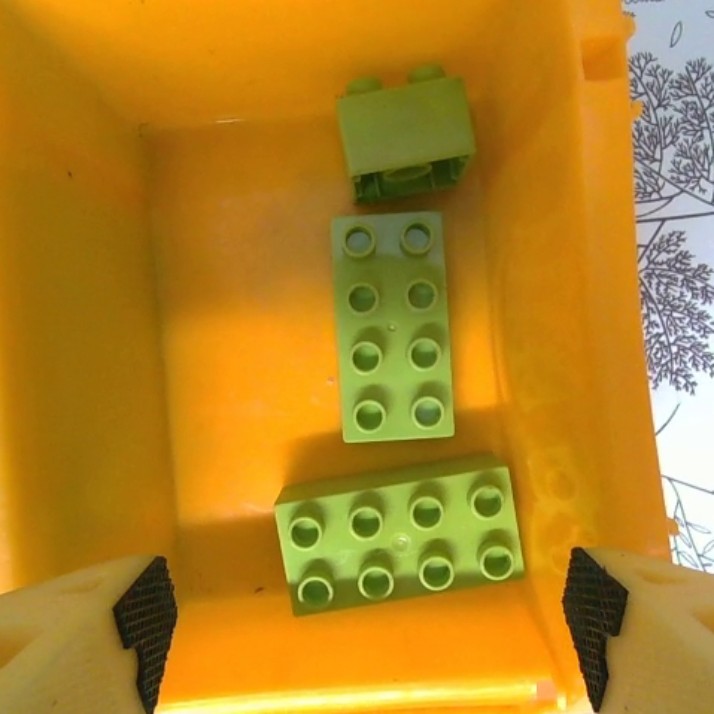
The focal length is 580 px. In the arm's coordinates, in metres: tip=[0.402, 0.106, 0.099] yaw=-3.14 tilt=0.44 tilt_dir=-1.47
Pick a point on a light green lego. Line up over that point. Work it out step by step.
Light green lego: at (419, 529)
Spot straight below the gripper: (376, 493)
Gap right in the picture ~ 0.011 m
Gap up in the picture ~ -0.010 m
Picture right, in the arm's axes = (cos(yaw), sin(yaw)) = (cos(-3.14), sin(-3.14)) = (-1.000, -0.002)
Picture up, in the arm's axes = (-sin(yaw), cos(yaw)) = (0.002, -1.000)
Move = gap right * picture right + gap up * picture up = 0.011 * (-1.000, -0.002) + (-0.010) * (0.002, -1.000) = (-0.011, 0.010) m
Goal = tip + move = (0.402, 0.106) + (-0.011, 0.010) = (0.391, 0.116) m
Distance to move = sqrt((-0.011)**2 + 0.010**2) = 0.015 m
Lined up before moving (within 0.02 m)? 0.015 < 0.02, so yes
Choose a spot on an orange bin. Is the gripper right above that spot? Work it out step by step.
Orange bin: at (137, 185)
Spot straight below the gripper: (376, 493)
Gap right in the picture ~ -0.067 m
Gap up in the picture ~ 0.085 m
Picture right, in the arm's axes = (cos(yaw), sin(yaw)) = (cos(-3.14), sin(-3.14)) = (-1.000, -0.002)
Picture up, in the arm's axes = (-sin(yaw), cos(yaw)) = (0.002, -1.000)
Move = gap right * picture right + gap up * picture up = -0.067 * (-1.000, -0.002) + 0.085 * (0.002, -1.000) = (0.067, -0.085) m
Goal = tip + move = (0.402, 0.106) + (0.067, -0.085) = (0.469, 0.021) m
Distance to move = sqrt(0.067**2 + (-0.085)**2) = 0.108 m
Lined up (within 0.02 m)? 0.108 >= 0.02, so no
